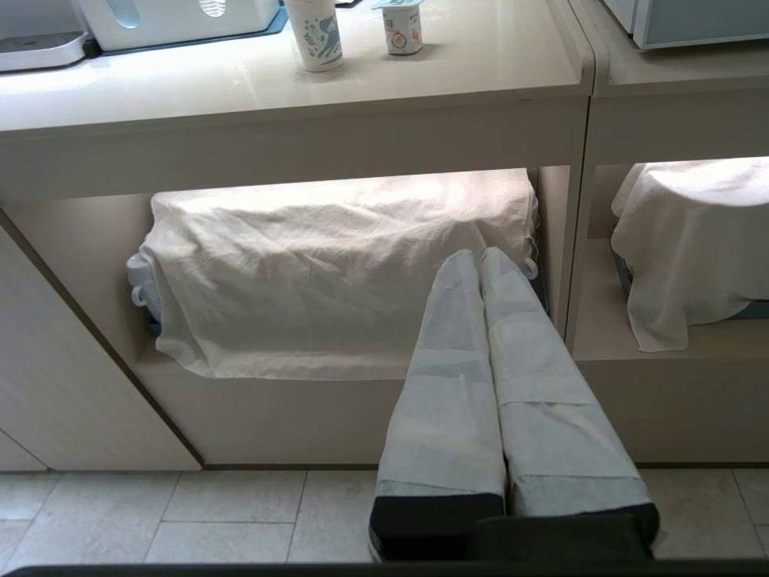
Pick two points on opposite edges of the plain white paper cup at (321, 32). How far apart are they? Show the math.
Real size ≈ 5.4 cm
Opposite edges: (295, 36), (338, 31)
Size in the image = √((338 - 295)² + (36 - 31)²) = 43 px
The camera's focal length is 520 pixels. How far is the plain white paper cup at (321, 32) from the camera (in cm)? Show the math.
Depth = focal length × real size / size in the image = 520 × 5.4 / 43 = 65.3 cm
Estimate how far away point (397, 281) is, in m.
0.92
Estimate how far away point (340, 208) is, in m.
0.96
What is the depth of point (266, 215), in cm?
97.9
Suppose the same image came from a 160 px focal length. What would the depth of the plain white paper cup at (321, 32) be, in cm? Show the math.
Depth = focal length × real size / size in the image = 160 × 5.4 / 43 = 20.1 cm
